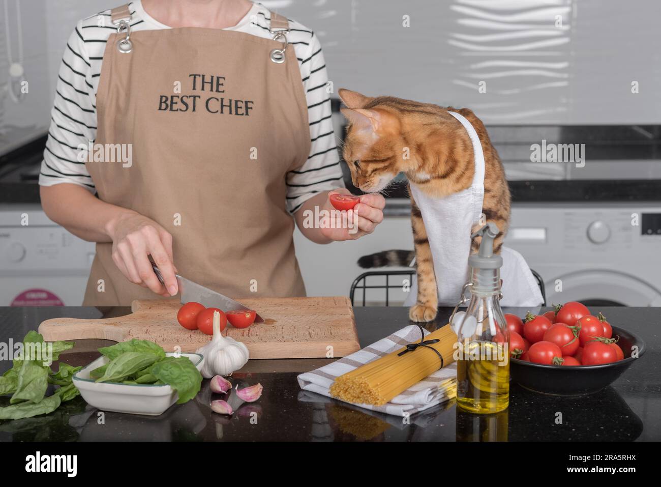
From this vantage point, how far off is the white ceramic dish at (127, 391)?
It's 56.1 in away.

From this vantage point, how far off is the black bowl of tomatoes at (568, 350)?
It's 59.4 in away.

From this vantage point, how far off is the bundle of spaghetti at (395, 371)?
It's 59.0 in away.

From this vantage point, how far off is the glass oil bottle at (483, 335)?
It's 56.1 in away.

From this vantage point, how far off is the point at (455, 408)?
It's 58.1 in away.

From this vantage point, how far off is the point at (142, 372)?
It's 57.5 in away.

